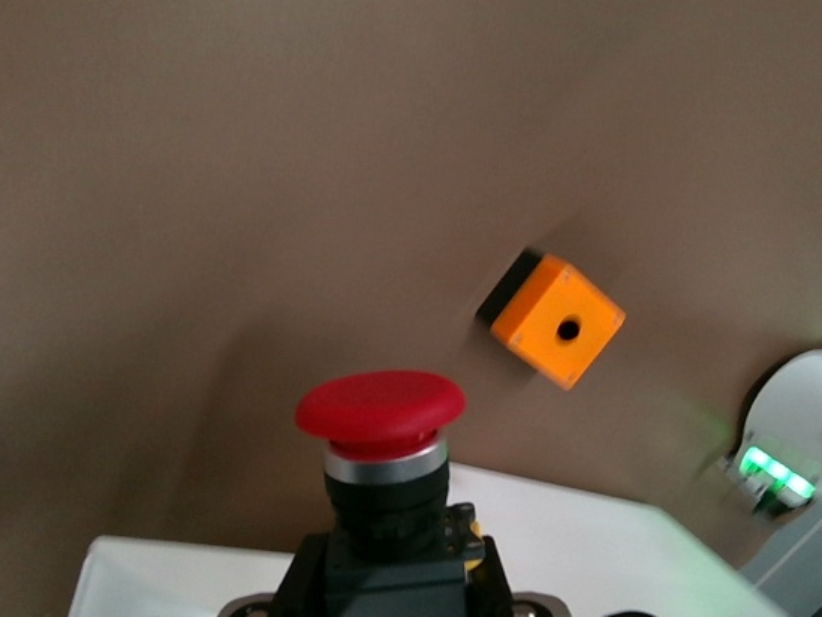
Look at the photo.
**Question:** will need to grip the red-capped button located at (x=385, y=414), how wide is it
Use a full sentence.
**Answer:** The estimated width of the red-capped button located at (x=385, y=414) is 3.7 cm.

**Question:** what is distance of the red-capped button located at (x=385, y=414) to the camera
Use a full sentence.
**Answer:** Looking through the camera, the red-capped button located at (x=385, y=414) is about 12.2 cm away.

